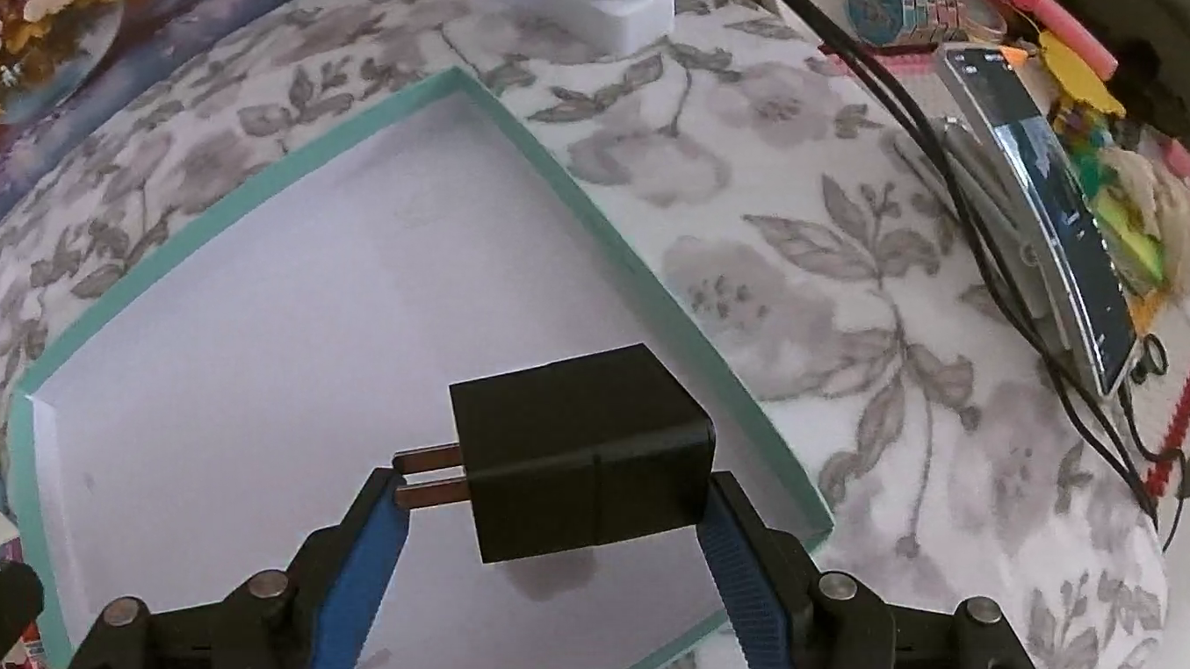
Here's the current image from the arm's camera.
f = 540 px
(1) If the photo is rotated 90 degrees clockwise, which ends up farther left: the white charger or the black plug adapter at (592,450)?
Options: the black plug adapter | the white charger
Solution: the black plug adapter
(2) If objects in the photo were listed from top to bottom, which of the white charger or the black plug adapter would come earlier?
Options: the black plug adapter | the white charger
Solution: the white charger
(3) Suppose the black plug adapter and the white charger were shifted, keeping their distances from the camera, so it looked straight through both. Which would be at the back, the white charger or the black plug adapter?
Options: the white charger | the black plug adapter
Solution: the white charger
